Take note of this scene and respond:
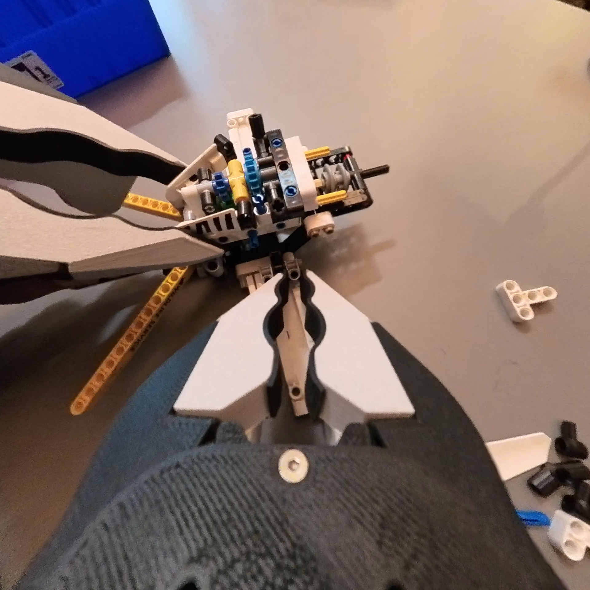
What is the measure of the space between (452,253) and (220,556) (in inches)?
6.98

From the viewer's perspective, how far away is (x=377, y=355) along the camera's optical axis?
0.08 metres

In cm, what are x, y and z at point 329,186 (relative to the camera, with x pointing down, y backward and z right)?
(-5.9, -13.4, 1.9)

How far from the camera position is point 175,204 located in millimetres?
140

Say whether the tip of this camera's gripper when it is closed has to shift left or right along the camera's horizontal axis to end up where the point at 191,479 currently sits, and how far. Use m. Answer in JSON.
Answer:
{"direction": "left", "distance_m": 0.020}

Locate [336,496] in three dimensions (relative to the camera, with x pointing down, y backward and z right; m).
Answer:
(0.037, -0.046, 0.008)

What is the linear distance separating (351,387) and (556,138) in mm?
240

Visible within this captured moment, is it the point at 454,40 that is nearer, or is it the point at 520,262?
the point at 520,262

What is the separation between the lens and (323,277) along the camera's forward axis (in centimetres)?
16.5

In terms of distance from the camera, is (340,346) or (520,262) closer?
(340,346)

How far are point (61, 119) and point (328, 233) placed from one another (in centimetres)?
12.9

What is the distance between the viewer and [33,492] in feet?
0.48

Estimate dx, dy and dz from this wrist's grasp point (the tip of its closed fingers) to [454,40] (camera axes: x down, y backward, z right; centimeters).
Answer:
(-21.1, -6.6, 14.1)

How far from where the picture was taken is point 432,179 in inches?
7.00

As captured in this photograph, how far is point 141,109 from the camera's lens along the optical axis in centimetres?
24.8

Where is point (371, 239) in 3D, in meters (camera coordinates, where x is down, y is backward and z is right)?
(-0.038, -0.169, 0.052)

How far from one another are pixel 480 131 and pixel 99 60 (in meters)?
0.36

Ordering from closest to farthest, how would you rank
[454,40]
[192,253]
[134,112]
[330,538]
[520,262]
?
1. [330,538]
2. [192,253]
3. [520,262]
4. [454,40]
5. [134,112]

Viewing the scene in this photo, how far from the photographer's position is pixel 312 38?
0.25 metres

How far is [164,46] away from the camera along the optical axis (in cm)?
26.2

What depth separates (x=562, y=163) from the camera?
0.17 metres

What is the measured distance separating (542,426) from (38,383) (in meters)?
0.30

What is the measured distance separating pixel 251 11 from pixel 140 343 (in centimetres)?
37.1

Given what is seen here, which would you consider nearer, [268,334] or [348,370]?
[348,370]

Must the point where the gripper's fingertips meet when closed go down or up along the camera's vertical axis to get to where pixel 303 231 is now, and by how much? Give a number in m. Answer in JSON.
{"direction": "up", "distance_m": 0.023}

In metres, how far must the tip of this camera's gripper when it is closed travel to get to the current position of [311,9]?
0.31

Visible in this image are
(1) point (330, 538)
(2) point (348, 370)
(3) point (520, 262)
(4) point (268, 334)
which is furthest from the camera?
(3) point (520, 262)
